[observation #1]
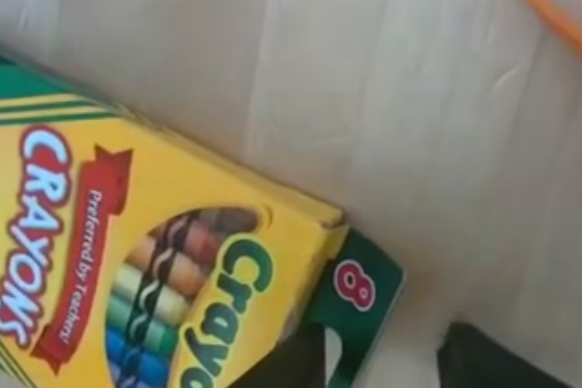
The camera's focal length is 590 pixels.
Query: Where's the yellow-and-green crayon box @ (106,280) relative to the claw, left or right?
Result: left
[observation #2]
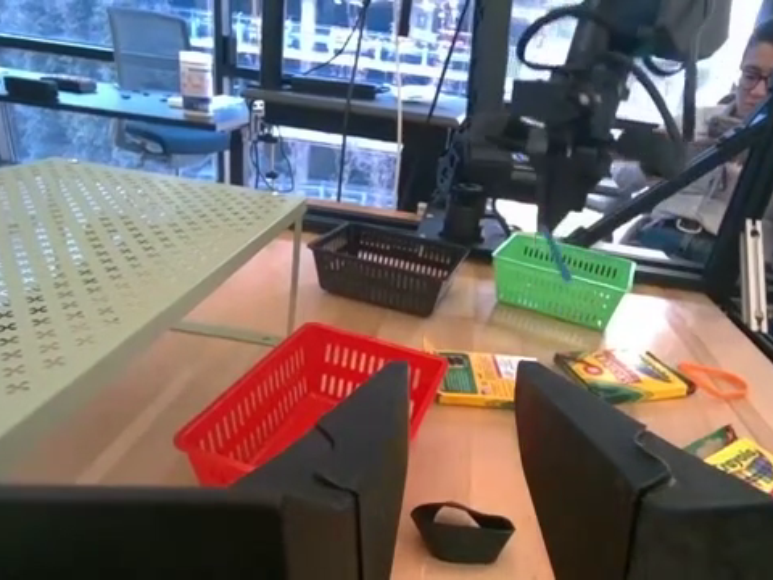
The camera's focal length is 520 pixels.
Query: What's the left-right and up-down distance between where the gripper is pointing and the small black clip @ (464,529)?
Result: 1.8 centimetres to the right; 16.2 centimetres down
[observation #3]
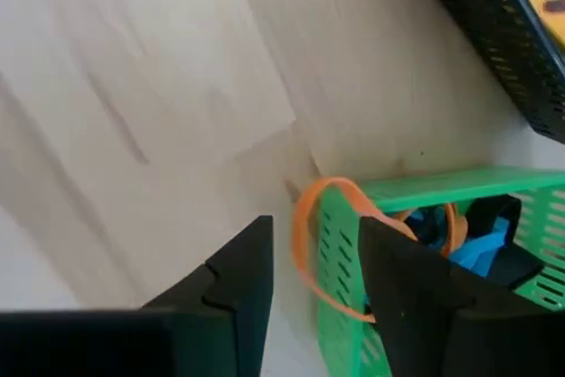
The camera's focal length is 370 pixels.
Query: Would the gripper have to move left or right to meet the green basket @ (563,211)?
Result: right
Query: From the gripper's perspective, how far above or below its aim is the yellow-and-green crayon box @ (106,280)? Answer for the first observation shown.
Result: 1.3 centimetres up
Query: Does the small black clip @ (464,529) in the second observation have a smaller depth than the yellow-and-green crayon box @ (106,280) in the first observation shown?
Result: nope
